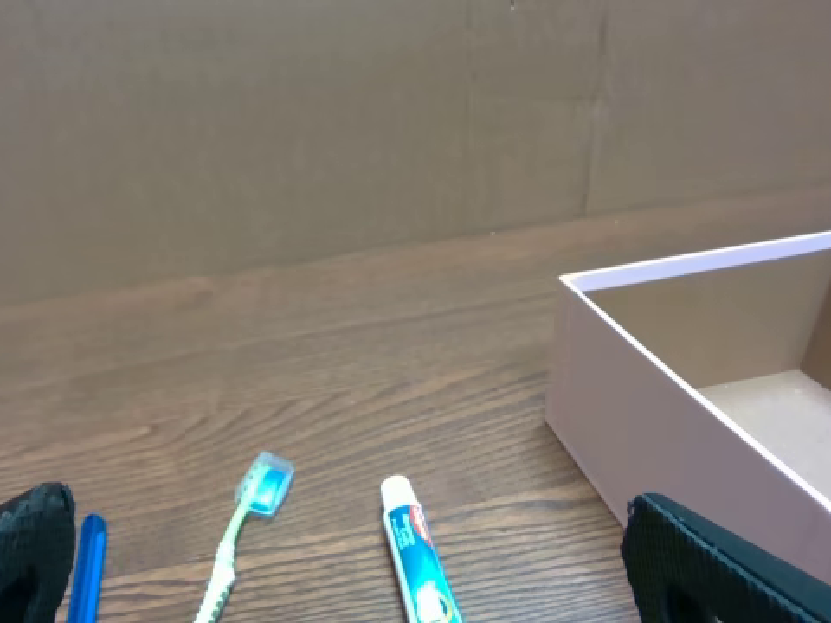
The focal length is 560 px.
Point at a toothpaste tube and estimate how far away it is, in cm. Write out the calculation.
Location: (426, 590)
Opposite edges: (393, 561), (434, 546)
Apparent size = sqrt((434 - 393)^2 + (561 - 546)^2) = 44 px
Real size ≈ 2.0 cm
Depth = focal length * real size / apparent size = 560 * 2.0 / 44 = 25.5 cm
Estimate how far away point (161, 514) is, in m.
0.319
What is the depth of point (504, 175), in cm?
61.1
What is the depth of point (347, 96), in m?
0.542
